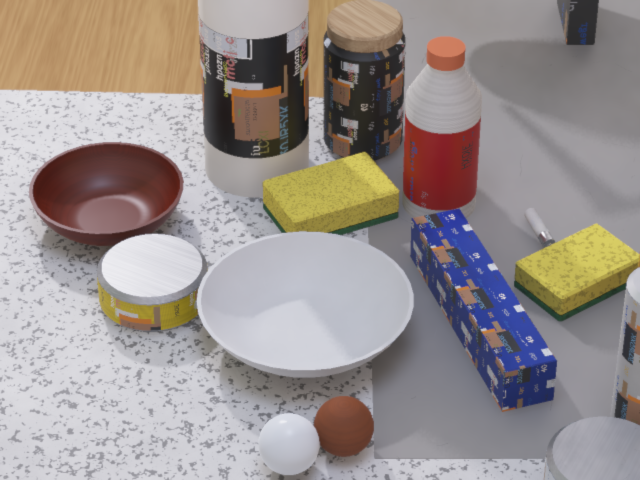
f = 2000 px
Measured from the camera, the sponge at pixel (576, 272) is 5 ft away.
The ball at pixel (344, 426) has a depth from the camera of 5 ft.
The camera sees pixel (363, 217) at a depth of 5 ft.
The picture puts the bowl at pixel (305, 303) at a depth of 5 ft.
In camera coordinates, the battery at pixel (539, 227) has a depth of 5 ft.
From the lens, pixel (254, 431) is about 5 ft away.
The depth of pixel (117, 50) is 10 ft.
